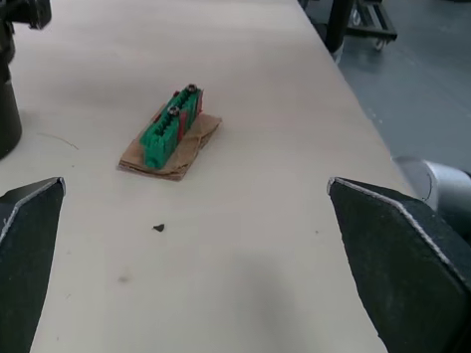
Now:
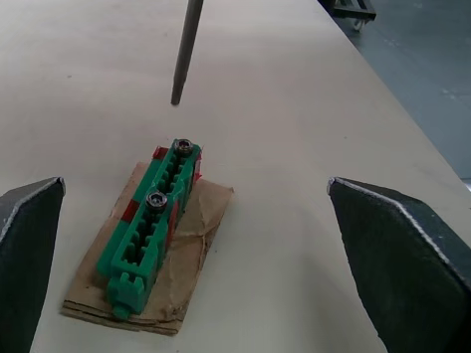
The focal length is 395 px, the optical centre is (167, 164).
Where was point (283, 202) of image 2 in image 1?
[252, 129]
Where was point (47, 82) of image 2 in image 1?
[103, 58]
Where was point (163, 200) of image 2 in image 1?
[177, 109]
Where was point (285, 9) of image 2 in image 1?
[278, 17]
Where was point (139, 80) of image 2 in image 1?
[166, 59]
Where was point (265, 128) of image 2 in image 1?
[248, 90]
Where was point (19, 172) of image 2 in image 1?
[89, 105]
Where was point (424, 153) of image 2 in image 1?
[355, 110]
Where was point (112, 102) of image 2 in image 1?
[147, 71]
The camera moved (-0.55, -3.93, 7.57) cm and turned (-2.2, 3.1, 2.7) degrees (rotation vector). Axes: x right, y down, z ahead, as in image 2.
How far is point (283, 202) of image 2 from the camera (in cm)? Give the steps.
Match in image 1: (252, 129)
Lens distortion: small
With the camera's turn undone = (252, 129) rotated by (2.2, -3.1, -2.7) degrees = (228, 111)
Shift in y = 111 - 202 = -91 px
Pixels from centre = 111 - 164 = -53 px
Depth = (focal length × move down - pixels from centre × move ahead) / shift = (395 × (-3.93) - (-53) × 7.57) / (-91) = (-1552.35 - (-401.21)) / (-91) = -1151.14 / (-91) = 12.6 cm
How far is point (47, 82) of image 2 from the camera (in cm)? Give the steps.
Match in image 1: (103, 58)
Lens distortion: small
With the camera's turn undone = (103, 58) rotated by (2.2, -3.1, -2.7) degrees = (75, 44)
Shift in y = 44 - 82 = -38 px
Pixels from centre = 44 - 164 = -120 px
Depth = (focal length × move down - pixels from centre × move ahead) / shift = (395 × (-3.93) - (-120) × 7.57) / (-38) = (-1552.35 - (-908.4)) / (-38) = -643.95 / (-38) = 16.9 cm
